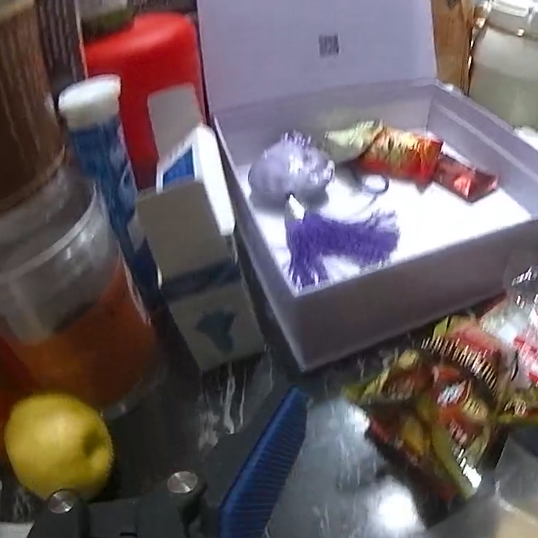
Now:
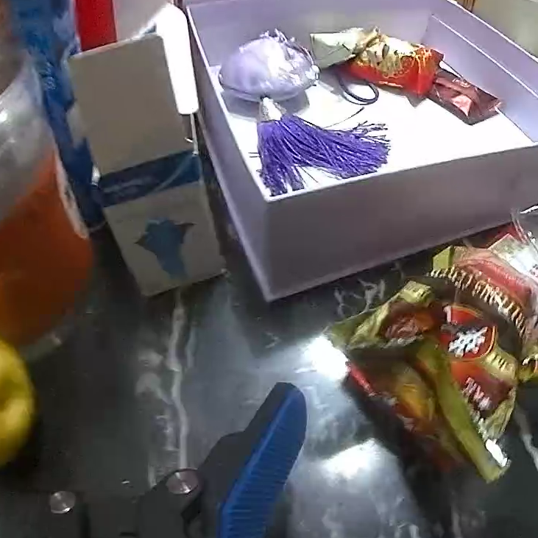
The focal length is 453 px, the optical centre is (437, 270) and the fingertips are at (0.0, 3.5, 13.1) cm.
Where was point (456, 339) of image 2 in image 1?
[442, 393]
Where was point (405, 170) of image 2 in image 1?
[411, 257]
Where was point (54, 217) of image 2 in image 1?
[125, 309]
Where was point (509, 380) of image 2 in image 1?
[481, 422]
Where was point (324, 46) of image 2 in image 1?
[336, 145]
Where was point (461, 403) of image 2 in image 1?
[447, 441]
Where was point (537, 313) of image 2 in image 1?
[513, 369]
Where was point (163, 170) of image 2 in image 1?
[211, 273]
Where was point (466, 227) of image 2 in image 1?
[470, 298]
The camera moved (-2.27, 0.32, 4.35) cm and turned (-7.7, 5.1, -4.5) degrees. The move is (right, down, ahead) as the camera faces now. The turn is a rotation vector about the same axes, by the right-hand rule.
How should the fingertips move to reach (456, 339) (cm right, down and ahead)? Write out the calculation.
Same point in image 1: (442, 393)
Lens distortion: small
Without the rotation = (442, 393) rotated by (7.7, -5.1, 4.5) degrees = (395, 328)
Parallax in x = 395 - 456 = -61 px
Pixels from centre = 395 - 437 = -42 px
Depth = (focal length · move right - pixels from centre · move ahead) / parallax = (453 · (-2.27) - (-42) · 4.35) / (-61) = (-1028.31 - (-182.7)) / (-61) = -845.61 / (-61) = 13.9 cm
Right of the camera = (x - centre x) · depth / focal length = (456 - 437) · 13.9 / 453 = 0.6 cm
Down from the camera = (y - centre y) · depth / focal length = (339 - 270) · 13.9 / 453 = 2.1 cm
Offset = (right, down, depth) - fingertips = (0.6, 2.1, 13.9) - (0.0, 3.5, 13.1) = (0.6, -1.4, 0.8) cm
Between the fingers? maybe
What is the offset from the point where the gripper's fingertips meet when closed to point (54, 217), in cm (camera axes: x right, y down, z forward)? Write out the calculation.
Same point in image 1: (125, 309)
Lens distortion: too large to triangulate
Depth by eye ≈ 12.3 cm
Right of the camera ≈ -14.3 cm
Down from the camera ≈ -2.0 cm
Offset = (right, down, depth) - fingertips = (-14.3, -2.0, 12.3) - (0.0, 3.5, 13.1) = (-14.3, -5.5, -0.8) cm
Between the fingers? no
